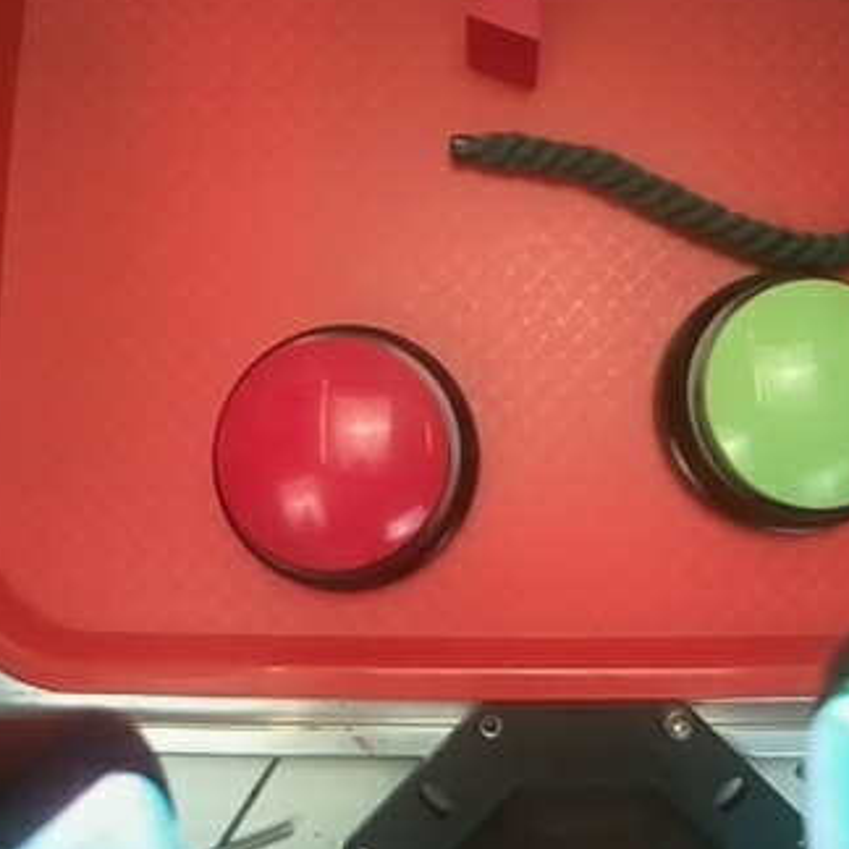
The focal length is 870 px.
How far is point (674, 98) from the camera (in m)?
0.30
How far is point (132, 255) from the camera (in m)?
0.30
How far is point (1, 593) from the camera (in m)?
0.28
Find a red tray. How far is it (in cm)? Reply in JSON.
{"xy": [100, 103], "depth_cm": 30.3}
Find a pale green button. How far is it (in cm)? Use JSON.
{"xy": [803, 396], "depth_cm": 26.1}
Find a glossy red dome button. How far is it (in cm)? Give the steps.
Pixel: (341, 457)
Edges: (252, 550), (438, 365)
Span in the image = √((438 − 252)² + (550 − 365)²) = 262 px
True span ≈ 8.1 cm
Distance from the camera = focal length × true span / span in the image = 870 × 8.1 / 262 = 26.9 cm
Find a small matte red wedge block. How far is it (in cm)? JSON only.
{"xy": [509, 9], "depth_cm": 28.1}
